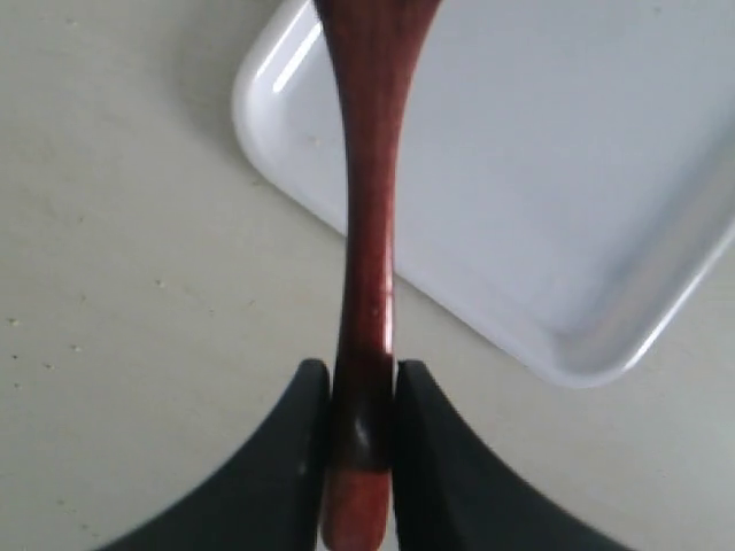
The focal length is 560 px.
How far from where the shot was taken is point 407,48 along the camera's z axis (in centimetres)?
9.5

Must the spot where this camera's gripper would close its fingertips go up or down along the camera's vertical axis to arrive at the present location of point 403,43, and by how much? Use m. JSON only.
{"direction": "up", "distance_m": 0.067}

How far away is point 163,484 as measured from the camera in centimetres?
23.7

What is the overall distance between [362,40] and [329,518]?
84 mm

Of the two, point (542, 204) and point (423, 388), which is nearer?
point (423, 388)

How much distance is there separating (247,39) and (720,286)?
0.23 m

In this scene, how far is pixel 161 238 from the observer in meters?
0.22

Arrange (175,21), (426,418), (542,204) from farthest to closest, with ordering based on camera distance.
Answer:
(542,204) → (175,21) → (426,418)

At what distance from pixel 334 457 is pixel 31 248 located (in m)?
0.17

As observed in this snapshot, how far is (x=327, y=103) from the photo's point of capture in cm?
22.0

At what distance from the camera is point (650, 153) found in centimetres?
23.9

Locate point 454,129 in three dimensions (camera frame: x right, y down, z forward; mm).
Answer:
(36, -49, 227)

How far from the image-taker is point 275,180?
0.22 meters

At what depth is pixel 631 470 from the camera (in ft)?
0.86

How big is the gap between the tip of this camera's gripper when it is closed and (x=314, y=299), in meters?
0.11

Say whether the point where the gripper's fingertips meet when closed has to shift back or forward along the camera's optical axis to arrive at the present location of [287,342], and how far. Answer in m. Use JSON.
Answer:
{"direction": "forward", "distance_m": 0.113}

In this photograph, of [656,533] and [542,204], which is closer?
[542,204]

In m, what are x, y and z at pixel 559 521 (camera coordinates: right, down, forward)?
(0.022, 0.031, 0.066)

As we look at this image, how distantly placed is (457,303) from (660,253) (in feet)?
0.31

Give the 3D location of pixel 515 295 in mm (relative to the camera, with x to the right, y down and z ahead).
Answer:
(64, 19, 241)

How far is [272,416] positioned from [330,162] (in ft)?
0.48

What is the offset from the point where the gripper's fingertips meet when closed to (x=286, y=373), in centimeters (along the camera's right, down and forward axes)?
(-3.2, 1.9, 11.5)

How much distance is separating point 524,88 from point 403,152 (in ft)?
0.18

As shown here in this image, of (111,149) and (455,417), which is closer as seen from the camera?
(455,417)

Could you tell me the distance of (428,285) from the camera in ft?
0.75

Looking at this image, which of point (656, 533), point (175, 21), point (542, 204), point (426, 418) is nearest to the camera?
point (426, 418)

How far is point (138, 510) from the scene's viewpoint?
0.24 metres
